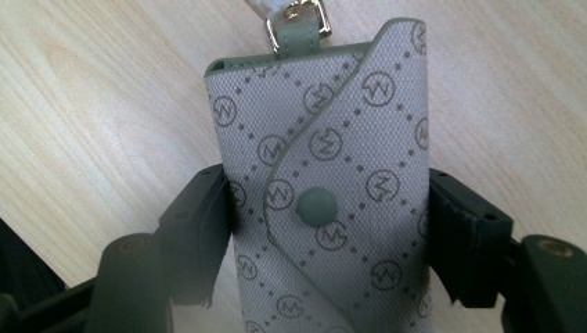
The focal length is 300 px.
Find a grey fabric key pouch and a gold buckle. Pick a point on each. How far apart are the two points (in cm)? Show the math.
Grey fabric key pouch: pixel (326, 201), depth ≈ 6.9 cm
Gold buckle: pixel (324, 20), depth ≈ 8.8 cm
Gap in the image plane ≈ 5.1 cm
Depth gap = 8.8 − 6.9 = 1.9 cm
Straight-line distance = √(gap in the image plane² + depth gap²) = √(5.1² + 1.9²) = 5.4 cm
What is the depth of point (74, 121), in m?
0.115
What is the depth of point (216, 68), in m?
0.077
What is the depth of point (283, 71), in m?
0.069
